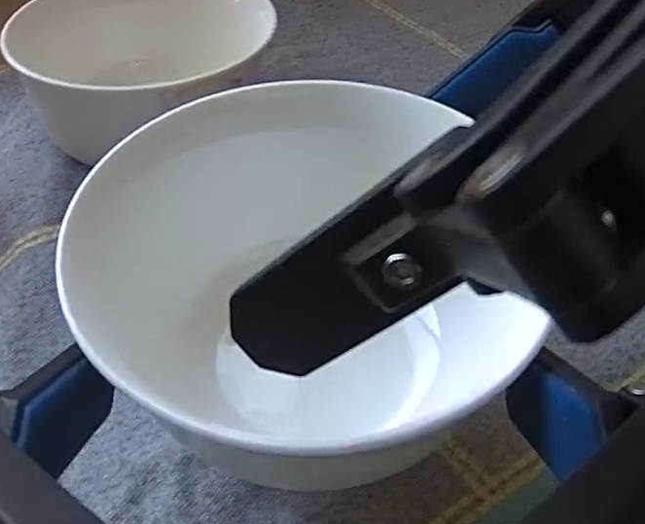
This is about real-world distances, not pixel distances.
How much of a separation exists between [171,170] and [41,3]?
0.159 metres

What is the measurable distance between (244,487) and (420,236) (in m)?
0.126

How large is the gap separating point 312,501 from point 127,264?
79 mm

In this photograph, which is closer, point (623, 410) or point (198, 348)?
point (623, 410)

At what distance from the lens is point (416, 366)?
17.2 centimetres

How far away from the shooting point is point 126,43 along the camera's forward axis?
1.024 ft

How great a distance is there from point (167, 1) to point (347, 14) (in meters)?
0.119

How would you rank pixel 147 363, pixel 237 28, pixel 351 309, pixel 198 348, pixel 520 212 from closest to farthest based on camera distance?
pixel 520 212, pixel 351 309, pixel 147 363, pixel 198 348, pixel 237 28

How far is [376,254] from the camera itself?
0.090 metres

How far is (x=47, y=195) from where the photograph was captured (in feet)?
0.870

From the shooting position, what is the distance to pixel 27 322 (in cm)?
22.4

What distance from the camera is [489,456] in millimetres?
196

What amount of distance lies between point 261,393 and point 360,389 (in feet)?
0.077

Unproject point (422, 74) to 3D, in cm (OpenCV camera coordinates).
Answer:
(4.9, -9.1, 34.4)

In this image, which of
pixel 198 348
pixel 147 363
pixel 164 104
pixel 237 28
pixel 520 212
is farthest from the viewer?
pixel 237 28

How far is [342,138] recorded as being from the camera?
0.621 ft

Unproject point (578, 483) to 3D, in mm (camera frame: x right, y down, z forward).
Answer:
(29, 26, 77)

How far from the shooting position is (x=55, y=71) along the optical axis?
286mm

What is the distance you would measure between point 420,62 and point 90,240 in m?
0.242

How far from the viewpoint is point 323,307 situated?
103 mm

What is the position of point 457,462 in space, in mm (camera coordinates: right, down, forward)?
(37, 56, 195)

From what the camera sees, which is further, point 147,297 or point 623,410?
point 147,297

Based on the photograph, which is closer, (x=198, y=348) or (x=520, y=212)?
(x=520, y=212)
